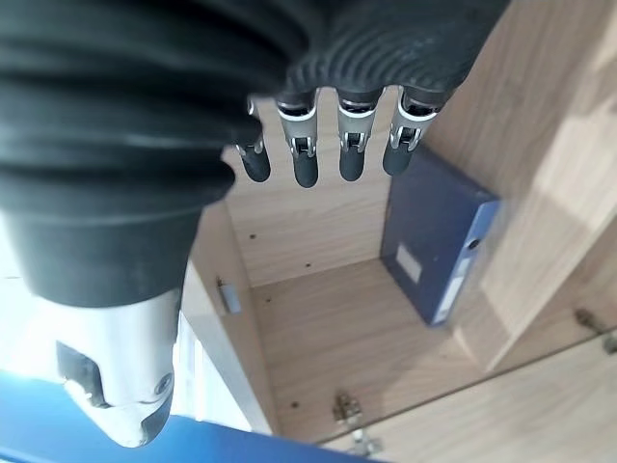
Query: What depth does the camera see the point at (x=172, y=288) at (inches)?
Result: 2.6 inches
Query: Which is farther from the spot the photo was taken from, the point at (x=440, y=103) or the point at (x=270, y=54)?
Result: the point at (x=440, y=103)
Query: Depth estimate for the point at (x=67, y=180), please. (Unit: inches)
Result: 1.7 inches
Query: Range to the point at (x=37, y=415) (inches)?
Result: 6.8 inches
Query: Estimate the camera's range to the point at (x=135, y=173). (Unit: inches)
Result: 1.9 inches
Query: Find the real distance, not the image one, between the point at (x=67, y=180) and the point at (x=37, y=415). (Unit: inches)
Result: 7.9 inches
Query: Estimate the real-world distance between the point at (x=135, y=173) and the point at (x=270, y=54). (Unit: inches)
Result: 1.2 inches
